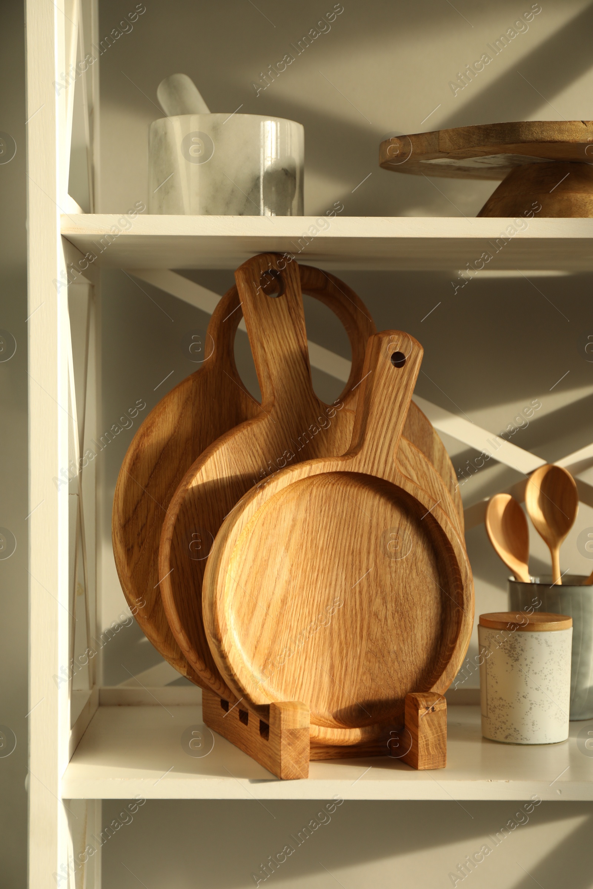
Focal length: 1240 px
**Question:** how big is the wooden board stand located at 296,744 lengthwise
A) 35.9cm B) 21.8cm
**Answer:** B

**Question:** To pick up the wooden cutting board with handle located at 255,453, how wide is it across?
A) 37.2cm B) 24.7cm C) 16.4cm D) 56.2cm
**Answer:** B

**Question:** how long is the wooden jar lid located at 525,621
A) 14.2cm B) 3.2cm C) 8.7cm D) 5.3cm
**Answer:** C

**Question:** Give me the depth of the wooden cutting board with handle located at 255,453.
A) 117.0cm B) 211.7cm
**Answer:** A

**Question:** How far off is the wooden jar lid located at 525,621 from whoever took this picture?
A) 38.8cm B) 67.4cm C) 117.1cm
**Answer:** C

